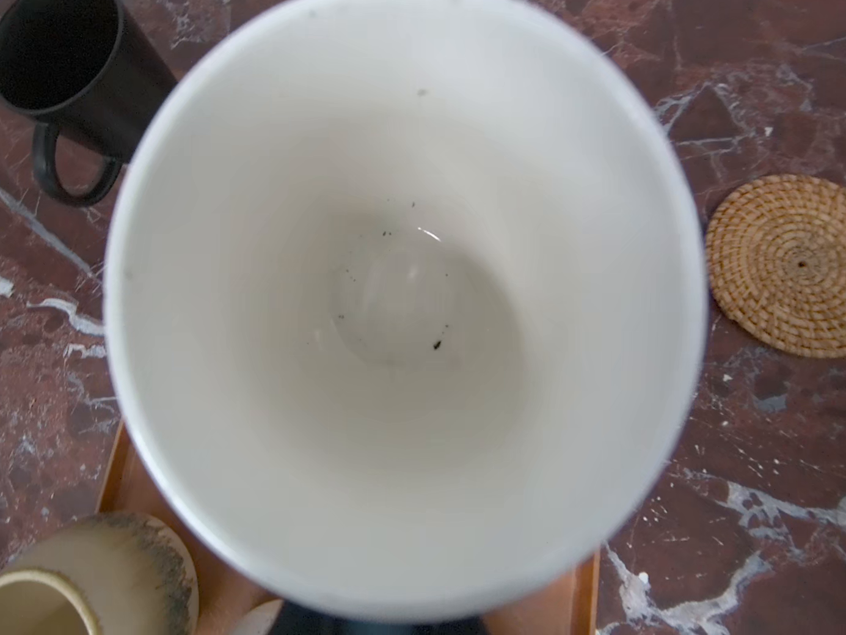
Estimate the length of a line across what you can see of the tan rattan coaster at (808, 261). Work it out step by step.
True span ~ 10.5 cm
Edges: (780, 348), (834, 184)
Span in the image = sqrt((834 - 780)**2 + (348 - 184)**2) = 173 px
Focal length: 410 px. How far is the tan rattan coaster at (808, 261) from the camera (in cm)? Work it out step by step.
Distance = focal length * true span / span in the image = 410 * 10.5 / 173 = 24.9 cm
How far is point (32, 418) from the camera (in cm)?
31.2
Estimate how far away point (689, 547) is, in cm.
23.3
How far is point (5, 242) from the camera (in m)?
0.351
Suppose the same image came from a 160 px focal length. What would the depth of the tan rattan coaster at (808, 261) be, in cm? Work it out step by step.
Distance = focal length * true span / span in the image = 160 * 10.5 / 173 = 9.7 cm
